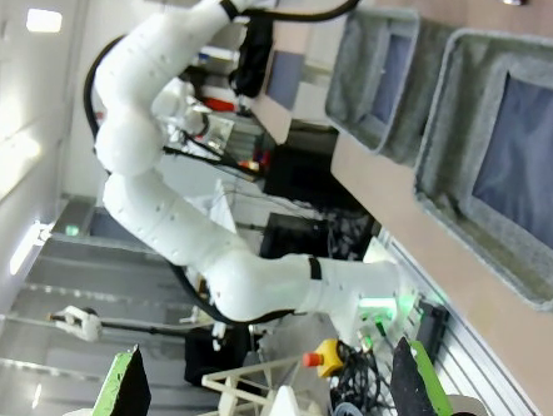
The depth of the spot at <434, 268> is 0.612m.
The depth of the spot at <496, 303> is 0.482m.
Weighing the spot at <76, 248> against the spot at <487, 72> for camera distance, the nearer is the spot at <487, 72>.
